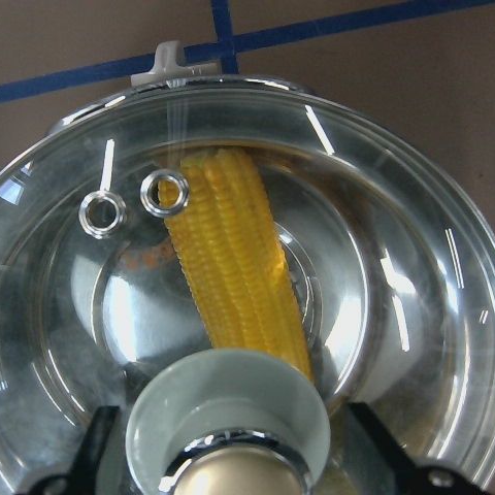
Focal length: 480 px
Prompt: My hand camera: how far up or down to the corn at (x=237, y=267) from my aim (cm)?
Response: Jog 4.4 centimeters up.

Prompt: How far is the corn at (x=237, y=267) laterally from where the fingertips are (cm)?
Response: Should be 0.8 centimeters to the right.

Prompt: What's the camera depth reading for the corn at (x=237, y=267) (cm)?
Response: About 22.1 centimeters from the camera.

